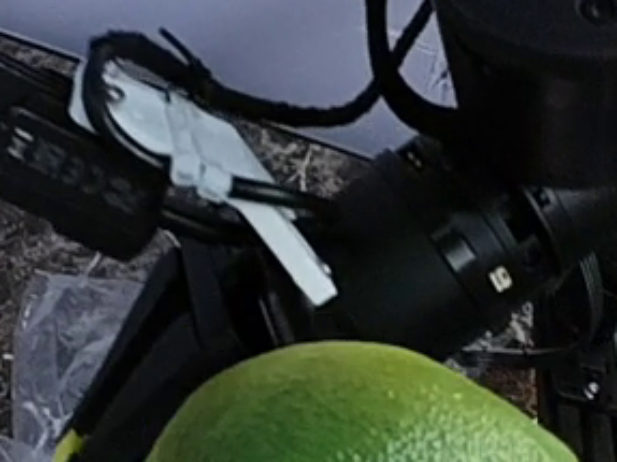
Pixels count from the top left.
- Depth of the spot at x=342, y=439 from the viewer?
(a) 139mm (b) 79mm
- (b)
- Which is further into the scene, the spot at x=228, y=175 or the spot at x=476, y=357?
(a) the spot at x=476, y=357 (b) the spot at x=228, y=175
- (a)
- Tell me the distance from the viewpoint to the spot at x=76, y=170.
(a) 57mm (b) 152mm (c) 93mm (d) 35mm
- (b)
- What's the depth to the spot at x=61, y=24?
(a) 209mm (b) 808mm (c) 106mm (d) 411mm
- (b)
- i need the depth for the spot at x=78, y=306
(a) 505mm (b) 863mm
- (a)
- Is distance camera to the spot at x=173, y=437 smaller than 40mm?
(a) No (b) Yes
- (a)
